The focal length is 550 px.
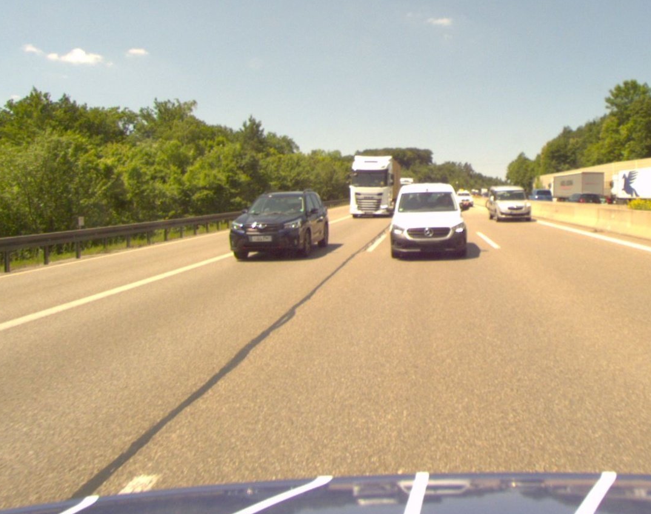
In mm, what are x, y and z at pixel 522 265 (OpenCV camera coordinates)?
(4375, 210, 11635)

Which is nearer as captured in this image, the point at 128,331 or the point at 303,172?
the point at 128,331

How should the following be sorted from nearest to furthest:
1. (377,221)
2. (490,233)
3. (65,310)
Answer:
(65,310)
(490,233)
(377,221)

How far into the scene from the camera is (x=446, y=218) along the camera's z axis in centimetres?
1359

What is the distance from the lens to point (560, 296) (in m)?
8.15

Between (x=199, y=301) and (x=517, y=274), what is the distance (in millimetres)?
5842

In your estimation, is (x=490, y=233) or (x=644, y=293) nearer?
(x=644, y=293)

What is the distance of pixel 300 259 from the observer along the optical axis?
14058 millimetres

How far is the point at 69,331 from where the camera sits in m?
8.05

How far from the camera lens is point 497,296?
27.6 feet

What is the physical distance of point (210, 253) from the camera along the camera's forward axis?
1742cm

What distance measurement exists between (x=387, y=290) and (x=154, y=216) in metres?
30.6

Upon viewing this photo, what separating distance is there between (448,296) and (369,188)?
26.1 metres

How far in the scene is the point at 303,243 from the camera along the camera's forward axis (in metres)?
13.7

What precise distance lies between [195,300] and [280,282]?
1919mm

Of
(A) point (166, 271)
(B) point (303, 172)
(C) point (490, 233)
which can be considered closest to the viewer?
(A) point (166, 271)

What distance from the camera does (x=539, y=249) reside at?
14.4 meters

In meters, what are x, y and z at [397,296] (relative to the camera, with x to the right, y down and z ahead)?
(1.26, 0.63, 9.09)

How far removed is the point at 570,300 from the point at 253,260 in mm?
8940

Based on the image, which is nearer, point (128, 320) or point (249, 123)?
point (128, 320)

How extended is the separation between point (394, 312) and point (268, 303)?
2.18 meters

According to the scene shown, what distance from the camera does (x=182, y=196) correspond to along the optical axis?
38.7 metres

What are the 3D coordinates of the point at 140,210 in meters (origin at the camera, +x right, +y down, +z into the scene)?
(-11.03, -3.04, 36.85)
